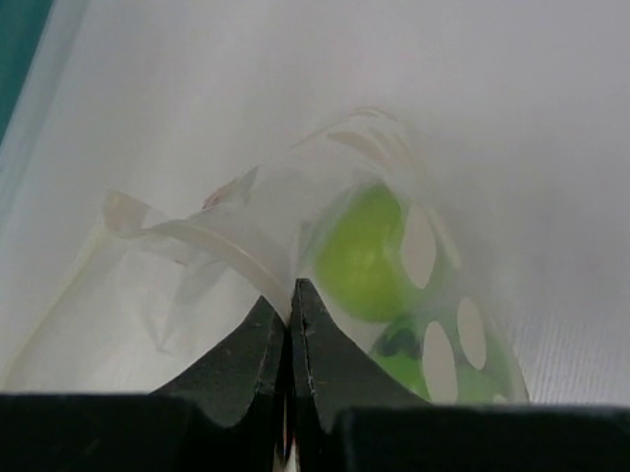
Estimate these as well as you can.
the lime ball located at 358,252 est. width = 5.4 cm
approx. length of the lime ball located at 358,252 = 7.9 cm
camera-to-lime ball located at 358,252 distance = 35.9 cm
